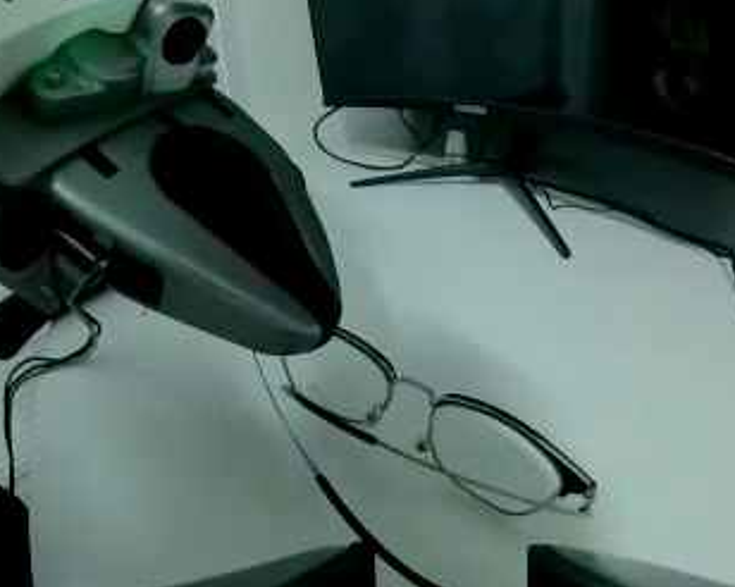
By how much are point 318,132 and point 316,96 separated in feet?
0.311

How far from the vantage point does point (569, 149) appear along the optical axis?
0.414 metres

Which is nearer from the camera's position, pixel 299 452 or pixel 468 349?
pixel 299 452

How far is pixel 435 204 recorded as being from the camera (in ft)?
1.471

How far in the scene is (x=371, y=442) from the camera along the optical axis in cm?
17.6

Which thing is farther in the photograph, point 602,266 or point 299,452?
point 602,266

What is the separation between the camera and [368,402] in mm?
200

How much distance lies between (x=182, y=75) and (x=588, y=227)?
385mm

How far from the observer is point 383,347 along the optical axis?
239 mm

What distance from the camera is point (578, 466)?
13.9 centimetres

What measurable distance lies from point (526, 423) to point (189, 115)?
0.686ft

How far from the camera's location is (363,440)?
0.178 metres

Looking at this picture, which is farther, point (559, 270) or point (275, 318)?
point (559, 270)

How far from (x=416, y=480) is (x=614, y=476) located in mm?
97

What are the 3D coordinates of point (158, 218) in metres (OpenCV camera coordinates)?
(-0.066, -0.025, 0.112)

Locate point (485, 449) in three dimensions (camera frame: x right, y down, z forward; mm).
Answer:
(57, 76, 159)

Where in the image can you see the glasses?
(466, 447)

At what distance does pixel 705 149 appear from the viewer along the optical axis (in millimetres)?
213
